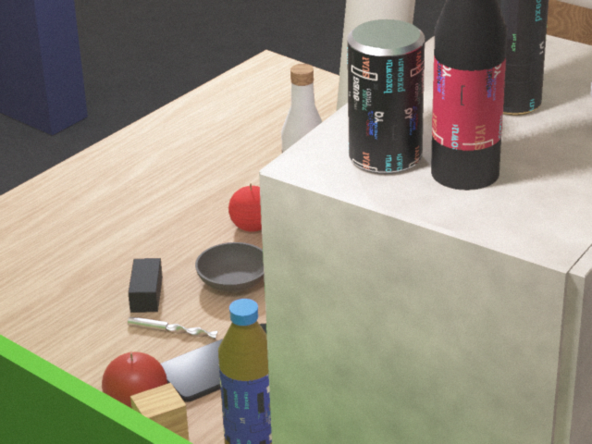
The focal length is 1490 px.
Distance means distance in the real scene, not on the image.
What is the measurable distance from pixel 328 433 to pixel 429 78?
359 mm

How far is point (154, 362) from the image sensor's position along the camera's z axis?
1.689 metres

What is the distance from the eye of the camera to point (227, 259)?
1950mm

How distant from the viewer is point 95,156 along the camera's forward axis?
2204 millimetres

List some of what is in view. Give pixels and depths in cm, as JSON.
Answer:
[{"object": "can", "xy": [386, 95], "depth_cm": 126.1}]

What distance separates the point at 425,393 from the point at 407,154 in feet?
0.706

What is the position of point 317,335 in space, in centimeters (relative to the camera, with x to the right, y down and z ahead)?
(2.0, 10.4, 137.1)

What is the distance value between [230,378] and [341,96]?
0.362 metres

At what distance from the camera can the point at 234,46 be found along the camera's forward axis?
163.09 inches

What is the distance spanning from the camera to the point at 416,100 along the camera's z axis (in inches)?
50.29

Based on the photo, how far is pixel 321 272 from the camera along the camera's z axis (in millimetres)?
1329

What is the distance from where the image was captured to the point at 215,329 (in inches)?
72.44

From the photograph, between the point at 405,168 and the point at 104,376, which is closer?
the point at 405,168

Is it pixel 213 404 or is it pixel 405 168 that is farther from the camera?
pixel 213 404

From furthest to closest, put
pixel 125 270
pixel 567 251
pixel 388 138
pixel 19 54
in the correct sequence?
pixel 19 54, pixel 125 270, pixel 388 138, pixel 567 251

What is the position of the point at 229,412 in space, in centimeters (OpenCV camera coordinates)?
(-7.2, 20.6, 161.2)

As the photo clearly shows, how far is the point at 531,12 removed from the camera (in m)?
1.330

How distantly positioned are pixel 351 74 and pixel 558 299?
0.860 feet
